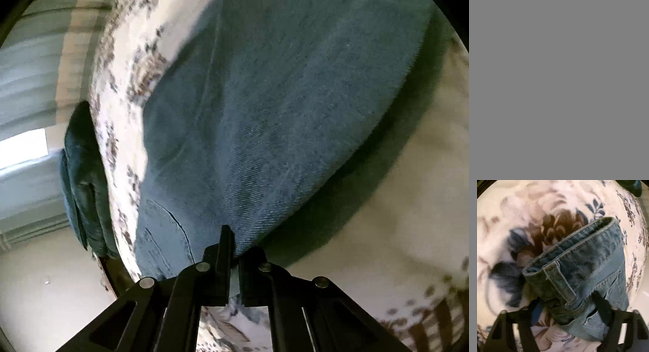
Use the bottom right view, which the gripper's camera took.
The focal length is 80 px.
Quick one: the surface at (577, 329) nearer the lens than the jeans at (582, 264)? (yes/no)
No.
camera to the surface at (614, 249) distance pls
Use cm. No need to be exact. Just the number.
10
Depth of the surface at (576, 286) from the viewer, in cm? No need to be exact. Just the number.
9
what depth is the surface at (574, 306) at
Use cm. No need to be exact. Just the number.
9
From this vantage point, how far off is the surface at (587, 269), in cm? No need to be exact. Just the number.
9
So how far away from us is the surface at (588, 273) in this picture, in cm? No need to be exact. Just the number.
9
Distance from the jeans at (582, 264) to the surface at (614, 249), in cm? No need to be exact. Just the number.
6
